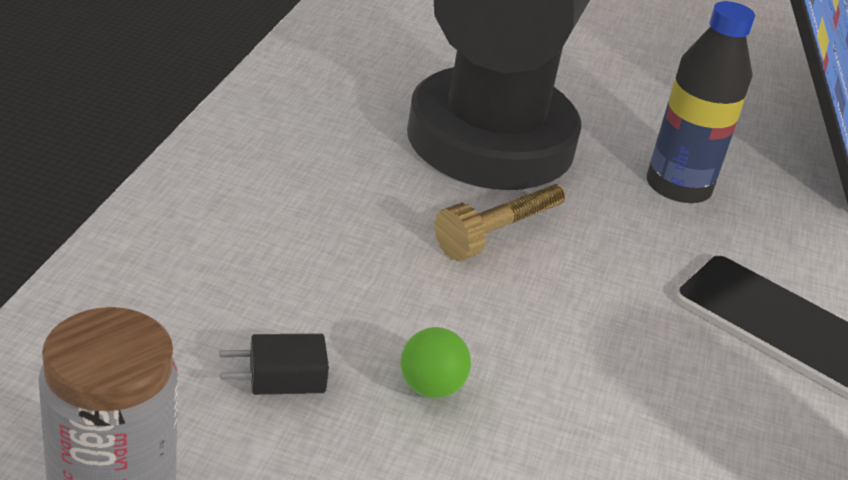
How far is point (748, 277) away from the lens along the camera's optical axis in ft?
2.872

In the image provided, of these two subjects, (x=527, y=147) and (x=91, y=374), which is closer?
(x=91, y=374)

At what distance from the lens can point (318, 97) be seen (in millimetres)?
1005

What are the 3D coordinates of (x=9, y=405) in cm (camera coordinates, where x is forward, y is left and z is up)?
(69.8, 23.6, -9.4)

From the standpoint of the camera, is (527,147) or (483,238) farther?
(527,147)

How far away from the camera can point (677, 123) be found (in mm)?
923

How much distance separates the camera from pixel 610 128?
102.8 cm

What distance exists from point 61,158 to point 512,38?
4.595 ft

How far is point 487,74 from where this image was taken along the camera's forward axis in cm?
90.6

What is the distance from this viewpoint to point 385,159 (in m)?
0.947

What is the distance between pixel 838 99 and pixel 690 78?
137 millimetres

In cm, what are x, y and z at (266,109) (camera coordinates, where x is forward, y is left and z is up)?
(98.0, 12.6, 10.4)

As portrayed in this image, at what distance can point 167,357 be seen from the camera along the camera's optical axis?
58.5 cm

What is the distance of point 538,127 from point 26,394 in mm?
435

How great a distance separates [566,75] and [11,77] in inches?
58.33

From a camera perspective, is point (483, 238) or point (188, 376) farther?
point (483, 238)

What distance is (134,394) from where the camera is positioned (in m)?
0.570

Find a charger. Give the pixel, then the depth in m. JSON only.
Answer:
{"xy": [284, 364], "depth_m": 0.719}

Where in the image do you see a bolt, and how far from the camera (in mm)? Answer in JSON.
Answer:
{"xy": [472, 228], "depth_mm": 836}
